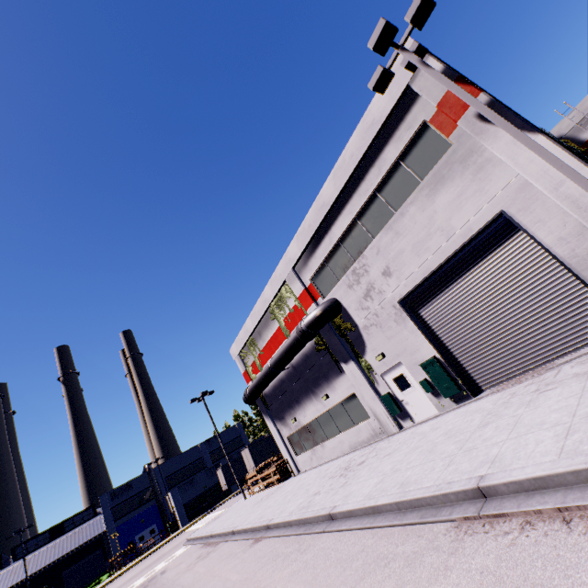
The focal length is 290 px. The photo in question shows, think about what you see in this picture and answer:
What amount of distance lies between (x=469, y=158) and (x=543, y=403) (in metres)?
7.59

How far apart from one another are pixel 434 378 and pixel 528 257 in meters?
5.54

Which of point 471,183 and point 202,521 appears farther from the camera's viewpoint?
point 202,521

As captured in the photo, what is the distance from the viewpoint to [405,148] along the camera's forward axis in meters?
11.3

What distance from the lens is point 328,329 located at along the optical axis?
15938 mm

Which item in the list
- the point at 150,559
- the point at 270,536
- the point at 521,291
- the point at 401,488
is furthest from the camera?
the point at 150,559

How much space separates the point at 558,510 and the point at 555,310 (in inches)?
286

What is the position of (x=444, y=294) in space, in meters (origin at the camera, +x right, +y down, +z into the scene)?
(5.83, 0.02, 11.41)

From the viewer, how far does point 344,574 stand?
549 centimetres

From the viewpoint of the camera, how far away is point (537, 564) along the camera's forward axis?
329cm

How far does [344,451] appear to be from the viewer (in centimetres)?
1714

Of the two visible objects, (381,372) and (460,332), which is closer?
(460,332)

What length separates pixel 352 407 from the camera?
1617cm

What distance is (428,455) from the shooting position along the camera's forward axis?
25.9ft

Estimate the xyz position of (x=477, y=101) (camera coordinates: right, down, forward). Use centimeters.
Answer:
(478, -502, 766)

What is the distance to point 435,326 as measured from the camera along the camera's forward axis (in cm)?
1191

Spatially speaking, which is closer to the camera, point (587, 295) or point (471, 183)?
point (587, 295)

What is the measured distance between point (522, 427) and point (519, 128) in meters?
8.05

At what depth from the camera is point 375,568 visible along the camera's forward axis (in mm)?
5098

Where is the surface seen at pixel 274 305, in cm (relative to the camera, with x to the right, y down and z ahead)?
(-132, 77, 1970)

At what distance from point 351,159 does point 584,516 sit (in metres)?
12.6

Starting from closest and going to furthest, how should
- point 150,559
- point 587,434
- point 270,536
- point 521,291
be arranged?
point 587,434, point 521,291, point 270,536, point 150,559

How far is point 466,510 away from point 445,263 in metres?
8.26
